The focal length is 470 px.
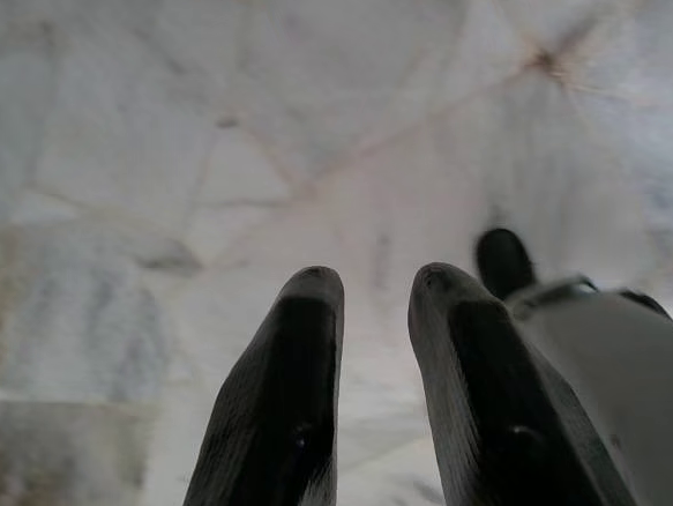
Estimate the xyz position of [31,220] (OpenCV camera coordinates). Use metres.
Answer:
(-0.579, -0.063, 0.888)

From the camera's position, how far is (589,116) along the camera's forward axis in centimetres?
62.7

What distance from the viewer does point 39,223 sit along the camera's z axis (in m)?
0.884

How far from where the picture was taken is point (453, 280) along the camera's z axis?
8.8 cm

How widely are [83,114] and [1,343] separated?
18.75 inches

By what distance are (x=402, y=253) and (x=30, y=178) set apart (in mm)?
719

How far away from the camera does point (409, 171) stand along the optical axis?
687mm

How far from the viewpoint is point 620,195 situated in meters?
0.623

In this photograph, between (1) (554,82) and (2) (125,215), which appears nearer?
(1) (554,82)

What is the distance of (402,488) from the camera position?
0.724m

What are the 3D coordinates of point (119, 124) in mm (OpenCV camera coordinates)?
(-396, -235, 849)

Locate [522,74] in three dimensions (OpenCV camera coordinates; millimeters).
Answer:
(260, -250, 644)

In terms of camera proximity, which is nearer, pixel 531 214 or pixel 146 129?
pixel 531 214

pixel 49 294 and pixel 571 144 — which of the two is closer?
pixel 571 144

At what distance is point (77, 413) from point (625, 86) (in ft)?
3.479

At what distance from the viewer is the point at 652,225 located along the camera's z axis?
0.616m

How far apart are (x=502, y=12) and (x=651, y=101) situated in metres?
0.234

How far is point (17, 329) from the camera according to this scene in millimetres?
909

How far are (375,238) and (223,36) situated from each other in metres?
0.443

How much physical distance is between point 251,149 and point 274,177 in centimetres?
6.5

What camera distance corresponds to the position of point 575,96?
2.064 feet
